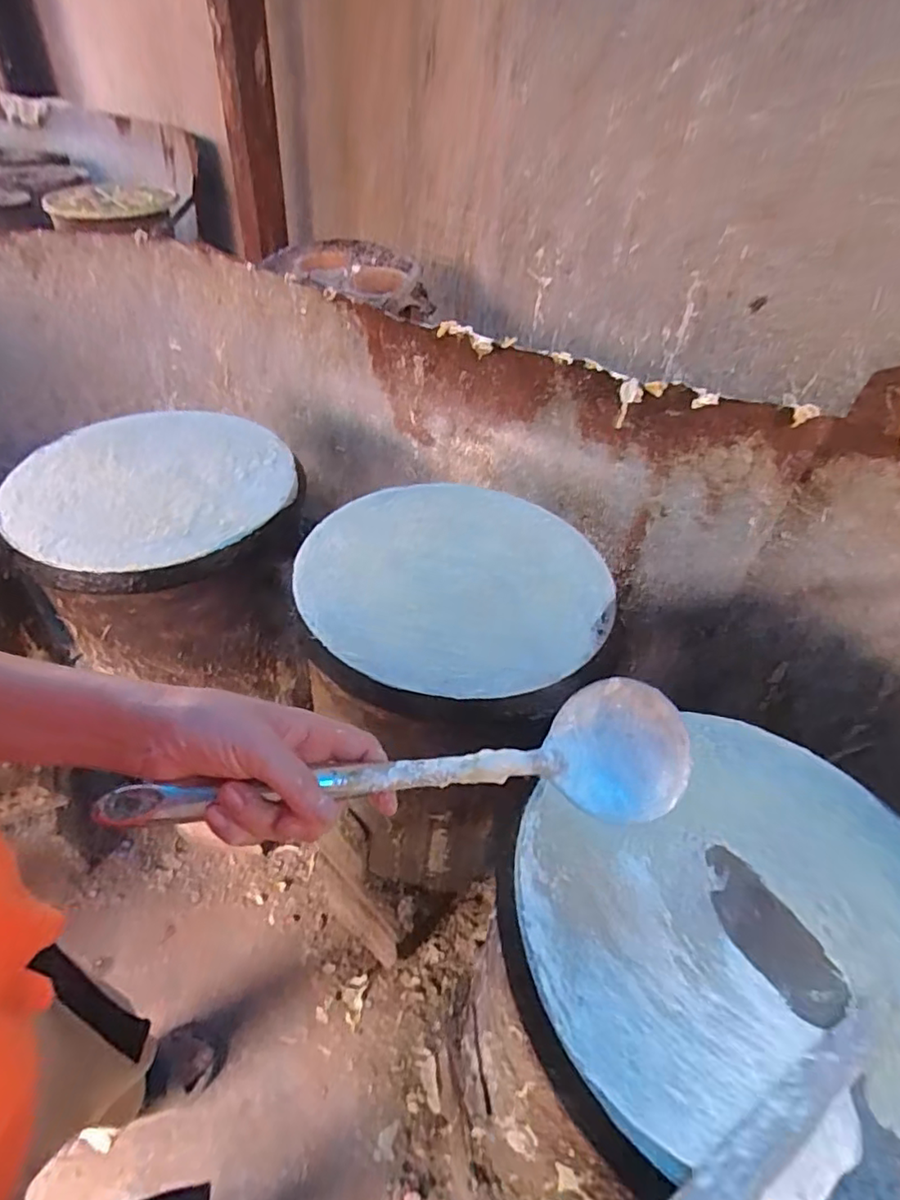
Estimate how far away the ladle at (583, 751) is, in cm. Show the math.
Opposite edges: (110, 792), (686, 788)
Real size ≈ 34.6 cm
Size in the image = √((686 − 110)² + (792 − 788)²) = 576 px
Focal length ≈ 590 px
Depth = focal length × real size / size in the image = 590 × 34.6 / 576 = 35.4 cm
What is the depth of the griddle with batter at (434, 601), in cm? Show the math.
Opposite edges: (292, 597), (616, 597)
Real size ≈ 38.2 cm
Size in the image = 616 − 292 = 324 px
Depth = focal length × real size / size in the image = 590 × 38.2 / 324 = 69.6 cm
